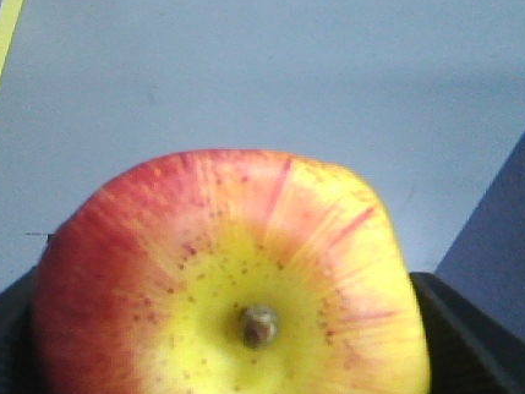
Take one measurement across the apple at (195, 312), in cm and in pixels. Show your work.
Physical size ≈ 6.6 cm
Endpoints: (32, 312), (417, 312)
Apparent size = 417 - 32 = 385 px
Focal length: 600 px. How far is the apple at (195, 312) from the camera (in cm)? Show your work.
Distance = focal length · physical size / apparent size = 600 · 6.6 / 385 = 10.3 cm
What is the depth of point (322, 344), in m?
0.100
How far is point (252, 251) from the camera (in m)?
0.103
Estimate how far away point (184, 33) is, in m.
1.516
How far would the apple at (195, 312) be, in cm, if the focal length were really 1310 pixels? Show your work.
Distance = focal length · physical size / apparent size = 1310 · 6.6 / 385 = 22.5 cm
